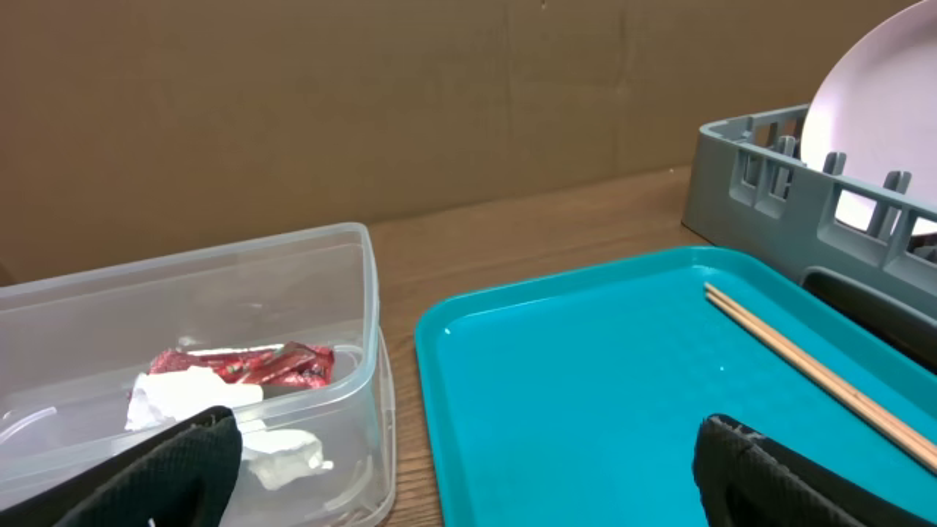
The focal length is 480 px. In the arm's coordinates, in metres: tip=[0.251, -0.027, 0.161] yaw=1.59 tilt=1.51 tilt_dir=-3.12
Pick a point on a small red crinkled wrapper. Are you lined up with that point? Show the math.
Small red crinkled wrapper: pixel (295, 365)
Where the gripper would land, going straight down: below the image
Error right in the image ≈ -0.135 m
Error up in the image ≈ 0.187 m
Image right, in the arm's axes = (cos(yaw), sin(yaw)) = (cos(1.59), sin(1.59)) = (-0.019, 1.000)
Image up, in the arm's axes = (-sin(yaw), cos(yaw)) = (-1.000, -0.019)
Move = error right * image right + error up * image up = -0.135 * (-0.019, 1.000) + 0.187 * (-1.000, -0.019) = (-0.184, -0.139) m
New position = tip + move = (0.251, -0.027) + (-0.184, -0.139) = (0.067, -0.166) m
Length of the move = sqrt((-0.184)^2 + (-0.139)^2) = 0.231 m
Lined up (within 0.02 m)? 0.231 >= 0.02, so no
